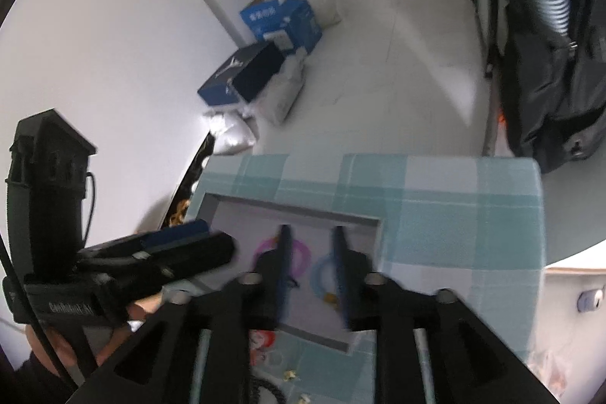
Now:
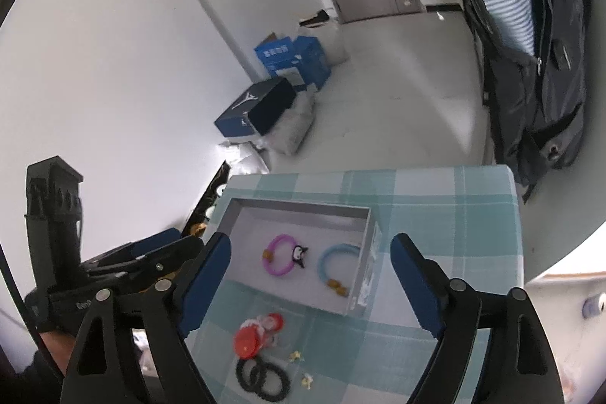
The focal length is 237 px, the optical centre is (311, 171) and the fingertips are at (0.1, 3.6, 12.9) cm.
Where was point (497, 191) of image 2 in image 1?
[522, 191]
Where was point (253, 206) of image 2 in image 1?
[232, 202]
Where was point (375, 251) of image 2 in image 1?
[380, 261]
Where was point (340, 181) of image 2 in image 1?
[338, 166]
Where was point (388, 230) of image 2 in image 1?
[397, 233]
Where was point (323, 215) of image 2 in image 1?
[318, 217]
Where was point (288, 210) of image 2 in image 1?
[274, 207]
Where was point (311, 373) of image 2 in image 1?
[308, 393]
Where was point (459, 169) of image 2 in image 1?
[482, 162]
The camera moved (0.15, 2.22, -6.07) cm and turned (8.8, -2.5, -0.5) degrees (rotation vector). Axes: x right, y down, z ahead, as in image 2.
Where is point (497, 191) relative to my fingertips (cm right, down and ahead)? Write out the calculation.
In image 1: (522, 191)
Lens distortion: too large to triangulate
Estimated depth ~ 20.7 cm
Right of the camera ~ 21.0 cm
Down from the camera ~ 2.3 cm
From the fingertips = (right, down, depth) - fingertips = (21.0, 2.3, 20.7) - (0.1, 3.6, 12.9) = (20.9, -1.3, 7.8) cm
Would the fingertips close on that exact spot? no
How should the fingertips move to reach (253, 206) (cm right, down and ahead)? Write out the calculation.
In image 1: (232, 202)
Lens distortion: small
With the camera's turn undone = (232, 202) rotated by (-8.8, 2.5, 0.5) degrees = (241, 239)
Disparity in y = 239 - 206 = 33 px
Pixels from centre = 239 - 171 = 68 px
Depth = (focal length * move down - pixels from centre * move ahead) / disparity = (237 * 2.22 - 68 * (-6.07)) / 33 = (526.14 - (-412.76)) / 33 = 938.9 / 33 = 28.5 cm
Right of the camera ~ -7.2 cm
Down from the camera ~ 4.4 cm
From the fingertips = (right, down, depth) - fingertips = (-7.2, 4.4, 28.5) - (0.1, 3.6, 12.9) = (-7.3, 0.8, 15.6) cm
Would the fingertips close on that exact spot? no
